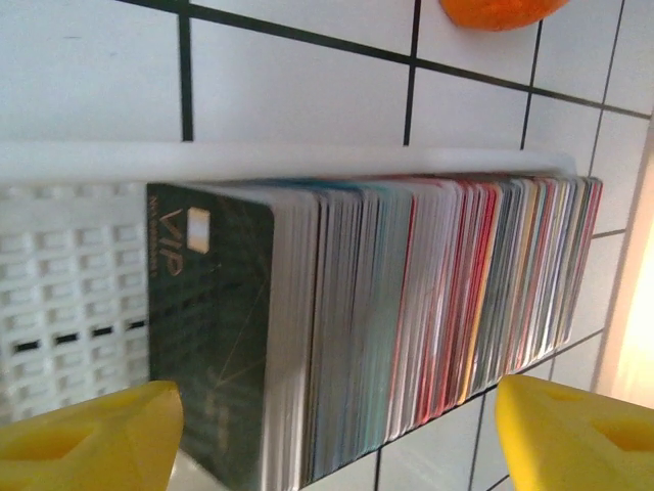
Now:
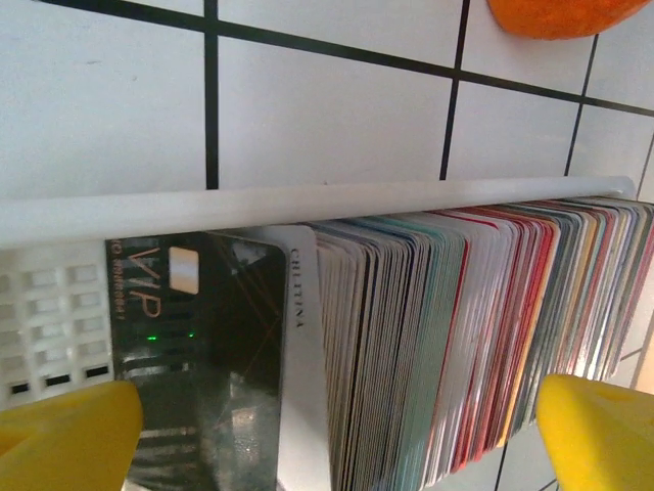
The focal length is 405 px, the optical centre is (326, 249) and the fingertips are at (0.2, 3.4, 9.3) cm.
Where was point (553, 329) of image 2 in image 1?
[504, 288]
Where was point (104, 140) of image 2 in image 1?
[88, 106]
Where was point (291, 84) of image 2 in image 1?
[259, 64]
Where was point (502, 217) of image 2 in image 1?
[449, 179]
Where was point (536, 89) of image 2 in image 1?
[488, 78]
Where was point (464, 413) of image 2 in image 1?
[423, 366]
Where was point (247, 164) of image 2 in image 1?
[220, 129]
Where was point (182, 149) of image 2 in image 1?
[160, 116]
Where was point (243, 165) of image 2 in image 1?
[216, 130]
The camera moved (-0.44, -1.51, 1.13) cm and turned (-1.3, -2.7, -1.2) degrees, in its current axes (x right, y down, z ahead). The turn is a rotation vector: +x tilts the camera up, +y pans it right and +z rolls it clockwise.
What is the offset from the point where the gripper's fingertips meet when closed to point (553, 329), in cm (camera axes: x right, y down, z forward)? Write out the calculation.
In image 1: (504, 288)
Lens distortion: small
With the camera's turn undone = (504, 288) rotated by (1.3, 2.7, 1.2) degrees = (526, 283)
Disparity in y = 283 − 329 = -46 px
Pixels from centre = 283 − 249 = 34 px
Depth = (focal length × move down − pixels from centre × move ahead) ÷ disparity = (405 × (-1.51) − 34 × 1.13) ÷ (-46) = (-611.55 − 38.42) ÷ (-46) = -649.97 ÷ (-46) = 14.1 cm
Right of the camera = (x − centre x) × depth ÷ focal length = (553 − 326) × 14.1 ÷ 405 = 7.9 cm
Down from the camera = (y − centre y) × depth ÷ focal length = (329 − 249) × 14.1 ÷ 405 = 2.8 cm
Offset = (right, down, depth) − fingertips = (7.9, 2.8, 14.1) − (0.2, 3.4, 9.3) = (7.7, -0.6, 4.8) cm
If I closed now, would that point be between the fingertips? no
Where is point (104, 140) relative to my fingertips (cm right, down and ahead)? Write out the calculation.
In image 1: (88, 106)
Lens distortion: small
With the camera's turn undone = (88, 106) rotated by (1.3, 2.7, 1.2) degrees = (114, 95)
Disparity in y = 95 − 140 = -45 px
Pixels from centre = 95 − 249 = -154 px
Depth = (focal length × move down − pixels from centre × move ahead) ÷ disparity = (405 × (-1.51) − (-154) × 1.13) ÷ (-45) = (-611.55 − (-174.02)) ÷ (-45) = -437.53 ÷ (-45) = 9.7 cm
Right of the camera = (x − centre x) × depth ÷ focal length = (104 − 326) × 9.7 ÷ 405 = -5.3 cm
Down from the camera = (y − centre y) × depth ÷ focal length = (140 − 249) × 9.7 ÷ 405 = -2.6 cm
Offset = (right, down, depth) − fingertips = (-5.3, -2.6, 9.7) − (0.2, 3.4, 9.3) = (-5.5, -6.0, 0.4) cm
If I closed now, would that point be between the fingertips? no
